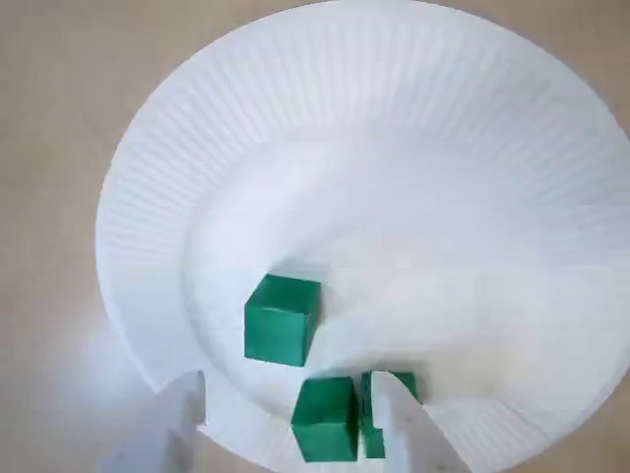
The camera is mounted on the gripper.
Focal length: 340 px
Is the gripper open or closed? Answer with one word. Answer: Open
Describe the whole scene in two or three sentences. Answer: A white paper plate with a ridged rim rests on a light tan surface. Green cubes sit on the plate toward the bottom of the view. Two pale, blurry gripper fingers reach in from the bottom edge.
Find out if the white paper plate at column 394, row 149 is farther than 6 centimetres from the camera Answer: Yep.
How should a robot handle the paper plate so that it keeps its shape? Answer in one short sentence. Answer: Hold it gently by the rim and keep it level, since it can bend easily.
